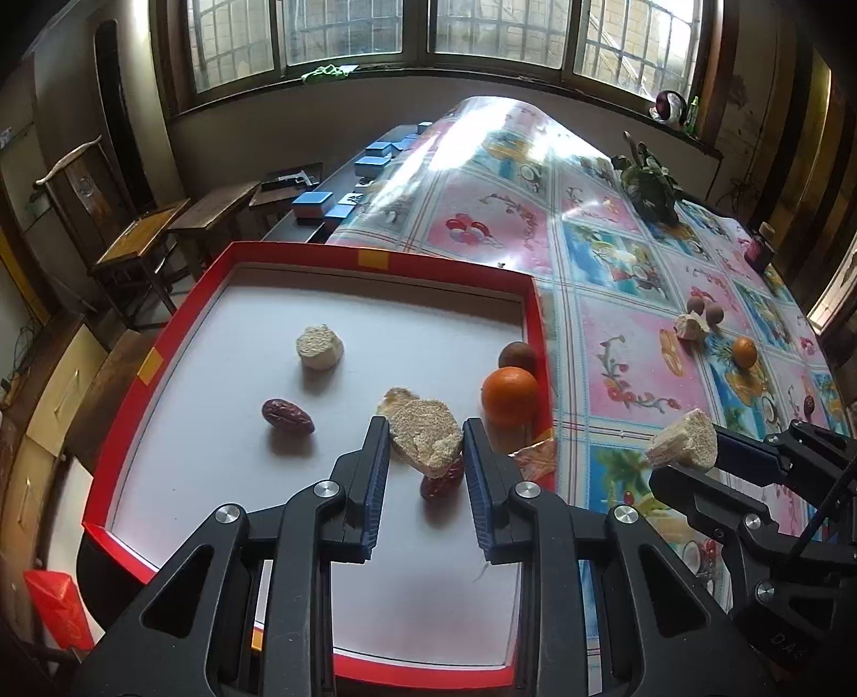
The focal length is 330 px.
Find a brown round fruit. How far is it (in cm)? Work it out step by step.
Position in the image: (517, 357)
Edges: (500, 352), (536, 360)
Size in the image = √((536 - 500)² + (360 - 352)²) = 37 px
Physical size ≈ 2.3 cm
Distance = focal length × physical size / size in the image = 330 × 2.3 / 37 = 20.5 cm
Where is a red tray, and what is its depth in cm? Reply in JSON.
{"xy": [161, 354], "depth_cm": 18.2}
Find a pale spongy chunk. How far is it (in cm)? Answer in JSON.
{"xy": [426, 437], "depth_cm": 11.4}
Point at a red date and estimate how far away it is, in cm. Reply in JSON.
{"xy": [287, 416], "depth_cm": 16.7}
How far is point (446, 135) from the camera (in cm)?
38.8
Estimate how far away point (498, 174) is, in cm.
35.9
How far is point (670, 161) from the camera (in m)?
0.943
